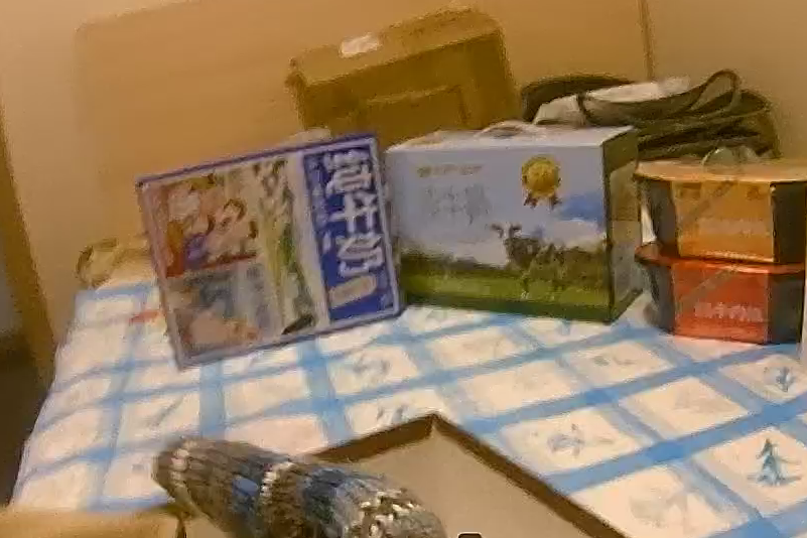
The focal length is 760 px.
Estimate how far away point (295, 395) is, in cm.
74.9
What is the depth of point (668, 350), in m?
0.728
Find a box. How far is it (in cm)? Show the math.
Position in the image: (266, 244)
Opposite edges: (157, 273), (387, 223)
Size in pixels = √((387 − 157)² + (273 − 223)²) = 235 px
True size ≈ 27.7 cm
Depth = focal length × true size / size in pixels = 760 × 27.7 / 235 = 89.6 cm
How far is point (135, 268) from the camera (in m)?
1.337
